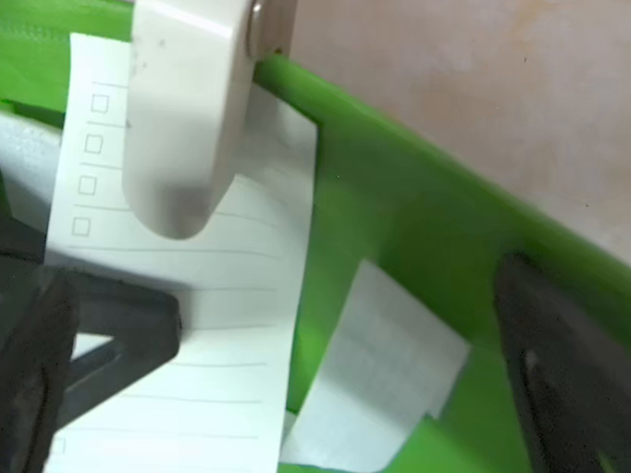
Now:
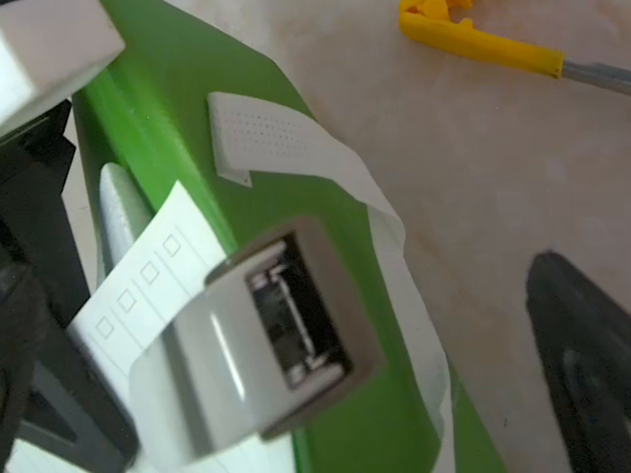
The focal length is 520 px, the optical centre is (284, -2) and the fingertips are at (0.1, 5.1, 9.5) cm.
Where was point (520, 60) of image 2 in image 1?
out of view
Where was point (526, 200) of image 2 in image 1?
[351, 22]
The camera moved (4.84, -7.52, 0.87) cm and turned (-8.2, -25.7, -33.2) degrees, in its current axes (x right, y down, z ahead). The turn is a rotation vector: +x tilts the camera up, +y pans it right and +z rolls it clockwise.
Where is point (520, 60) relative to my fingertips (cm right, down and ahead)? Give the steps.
In image 1: out of view, so can't triangulate
Estimated depth ≈ 32.1 cm
Right of the camera ≈ 14.6 cm
Down from the camera ≈ 3.6 cm
Offset = (right, down, depth) − fingertips = (14.6, 3.6, 32.1) − (0.1, 5.1, 9.5) = (14.5, -1.5, 22.6) cm
Between the fingers? no
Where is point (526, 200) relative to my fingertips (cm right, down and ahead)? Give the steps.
In image 1: (351, 22)
Lens distortion: small, but non-square pixels can throw off triangulation
Estimated depth ≈ 30.6 cm
Right of the camera ≈ 14.3 cm
Down from the camera ≈ 11.1 cm
Offset = (right, down, depth) − fingertips = (14.3, 11.1, 30.6) − (0.1, 5.1, 9.5) = (14.2, 6.0, 21.1) cm
Between the fingers? no
